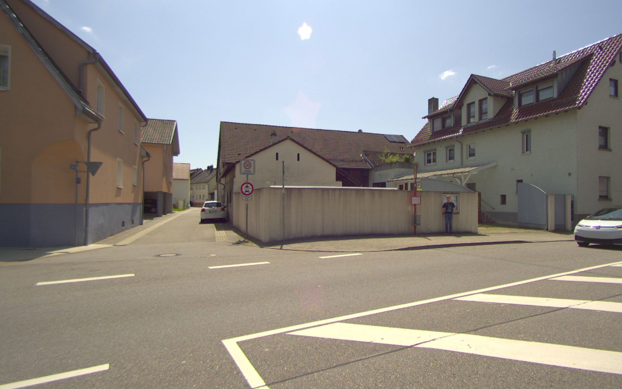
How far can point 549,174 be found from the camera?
66.8 ft

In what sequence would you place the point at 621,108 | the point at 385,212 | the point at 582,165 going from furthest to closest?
the point at 621,108
the point at 582,165
the point at 385,212

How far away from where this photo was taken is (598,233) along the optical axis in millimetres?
11856

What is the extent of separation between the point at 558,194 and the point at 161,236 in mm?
21253

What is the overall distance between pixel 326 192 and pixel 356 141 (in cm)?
2642

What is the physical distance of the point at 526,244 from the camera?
11839mm

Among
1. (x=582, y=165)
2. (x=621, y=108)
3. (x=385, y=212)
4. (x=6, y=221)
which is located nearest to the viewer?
(x=6, y=221)

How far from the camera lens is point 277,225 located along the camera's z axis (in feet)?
42.9

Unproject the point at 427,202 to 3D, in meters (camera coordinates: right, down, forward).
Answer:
(5.46, 0.34, 15.56)

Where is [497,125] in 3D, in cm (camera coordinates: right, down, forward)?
(1337, -477, 2371)

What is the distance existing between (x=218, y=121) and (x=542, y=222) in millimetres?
31370

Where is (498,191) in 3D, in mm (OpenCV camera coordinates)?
(13408, -213, 23710)

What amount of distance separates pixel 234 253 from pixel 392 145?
3382 centimetres

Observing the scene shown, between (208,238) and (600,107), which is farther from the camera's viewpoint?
(600,107)

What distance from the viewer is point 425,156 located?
31.2 meters

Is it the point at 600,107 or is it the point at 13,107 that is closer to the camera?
the point at 13,107

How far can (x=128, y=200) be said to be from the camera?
20.4 metres

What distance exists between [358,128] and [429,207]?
31.0 metres

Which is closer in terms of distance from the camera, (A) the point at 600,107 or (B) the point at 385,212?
(B) the point at 385,212

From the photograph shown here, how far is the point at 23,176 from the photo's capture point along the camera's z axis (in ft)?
37.4

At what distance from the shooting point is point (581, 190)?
19368 millimetres

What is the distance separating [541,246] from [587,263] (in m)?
3.64

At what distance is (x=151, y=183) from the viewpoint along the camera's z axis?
33059 mm
